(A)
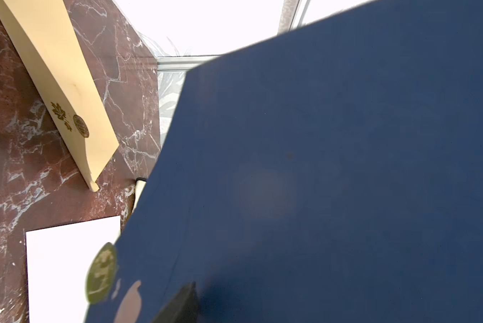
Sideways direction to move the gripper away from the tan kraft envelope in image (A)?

right

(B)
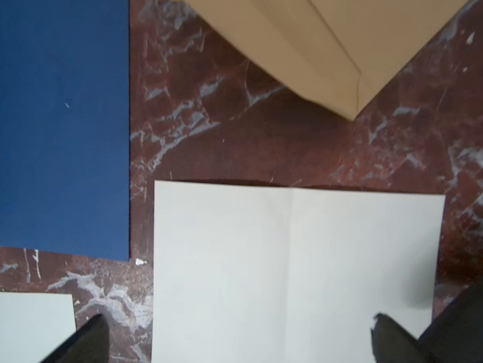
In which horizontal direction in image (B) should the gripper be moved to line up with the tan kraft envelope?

right

